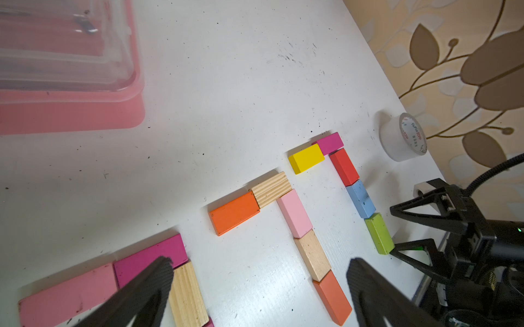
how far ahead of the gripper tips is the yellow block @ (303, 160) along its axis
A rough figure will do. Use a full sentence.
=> Only counting the approach direction, the yellow block @ (303, 160) is forward of the fingertip plane by 202 mm.
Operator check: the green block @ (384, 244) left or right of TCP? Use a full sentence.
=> Relative to the end effector, the green block @ (384, 244) falls on the right.
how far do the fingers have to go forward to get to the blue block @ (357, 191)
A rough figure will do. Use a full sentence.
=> The forward distance from the fingertips along the gripper's pointing direction to the blue block @ (357, 191) is 209 mm.
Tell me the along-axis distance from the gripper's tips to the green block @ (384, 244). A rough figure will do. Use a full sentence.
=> Projected onto the approach axis, the distance from the fingertips to the green block @ (384, 244) comes to 162 mm.
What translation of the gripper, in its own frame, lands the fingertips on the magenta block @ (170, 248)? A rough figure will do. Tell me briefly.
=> Go 95 mm left, 72 mm down and 70 mm forward.
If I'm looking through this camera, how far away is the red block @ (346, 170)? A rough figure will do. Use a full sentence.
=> The estimated depth of the red block @ (346, 170) from the camera is 331 mm.
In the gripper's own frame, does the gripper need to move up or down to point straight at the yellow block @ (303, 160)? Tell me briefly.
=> Move down.
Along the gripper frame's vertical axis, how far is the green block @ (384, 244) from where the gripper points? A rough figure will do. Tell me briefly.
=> Shift 175 mm down.
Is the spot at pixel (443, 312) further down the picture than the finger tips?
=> Yes.
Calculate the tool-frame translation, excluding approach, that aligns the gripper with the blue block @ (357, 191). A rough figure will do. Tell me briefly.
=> You'd move 173 mm right and 103 mm down.
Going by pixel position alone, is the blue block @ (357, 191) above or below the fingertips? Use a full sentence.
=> The blue block @ (357, 191) appears above the fingertips in the image.
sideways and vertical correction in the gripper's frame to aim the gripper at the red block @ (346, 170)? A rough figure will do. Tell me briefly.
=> It's 155 mm right and 73 mm down.
